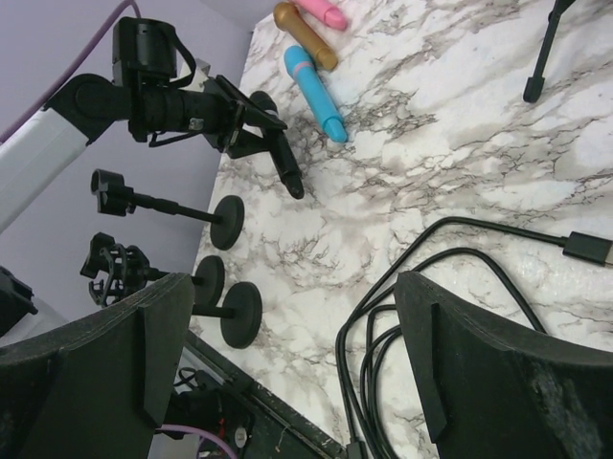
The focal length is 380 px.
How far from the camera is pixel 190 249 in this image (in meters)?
0.862

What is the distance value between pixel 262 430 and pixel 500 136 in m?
0.476

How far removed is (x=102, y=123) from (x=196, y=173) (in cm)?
44.3

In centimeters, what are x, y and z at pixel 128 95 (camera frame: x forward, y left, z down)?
(42.6, 20.6, -15.6)

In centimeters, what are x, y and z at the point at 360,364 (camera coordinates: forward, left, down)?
(42.0, -5.8, 14.9)

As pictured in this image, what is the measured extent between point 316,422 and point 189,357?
1.257 ft

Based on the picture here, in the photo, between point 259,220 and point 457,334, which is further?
point 259,220

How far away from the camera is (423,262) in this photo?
384mm

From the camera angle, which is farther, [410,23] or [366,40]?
[366,40]

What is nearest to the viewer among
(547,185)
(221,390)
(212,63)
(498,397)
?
(498,397)

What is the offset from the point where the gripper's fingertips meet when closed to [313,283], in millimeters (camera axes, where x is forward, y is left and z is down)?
(362, -12, 51)

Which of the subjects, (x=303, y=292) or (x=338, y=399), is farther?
(x=303, y=292)

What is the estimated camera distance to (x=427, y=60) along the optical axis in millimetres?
445

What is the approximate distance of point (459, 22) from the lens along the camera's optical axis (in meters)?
0.422

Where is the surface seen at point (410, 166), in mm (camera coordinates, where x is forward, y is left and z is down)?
(430, -116, -74)

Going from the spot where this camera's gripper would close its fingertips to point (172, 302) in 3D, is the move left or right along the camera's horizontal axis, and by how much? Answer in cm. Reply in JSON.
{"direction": "left", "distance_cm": 3.9}

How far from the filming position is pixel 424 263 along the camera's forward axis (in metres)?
0.382

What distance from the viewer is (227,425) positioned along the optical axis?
57.9cm

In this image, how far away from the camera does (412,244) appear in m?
0.396

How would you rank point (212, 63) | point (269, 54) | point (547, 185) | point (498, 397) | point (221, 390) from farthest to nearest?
1. point (212, 63)
2. point (269, 54)
3. point (221, 390)
4. point (547, 185)
5. point (498, 397)

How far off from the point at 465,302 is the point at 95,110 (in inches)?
17.37

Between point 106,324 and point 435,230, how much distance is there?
13.63 inches

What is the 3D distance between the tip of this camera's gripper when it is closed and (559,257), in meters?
0.251

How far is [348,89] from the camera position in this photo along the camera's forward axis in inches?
21.60

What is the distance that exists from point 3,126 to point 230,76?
18.29 inches

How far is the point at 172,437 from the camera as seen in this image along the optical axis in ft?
1.807

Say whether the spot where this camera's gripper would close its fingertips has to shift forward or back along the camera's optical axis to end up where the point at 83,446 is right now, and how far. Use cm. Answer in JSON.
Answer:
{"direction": "back", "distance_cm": 7.2}
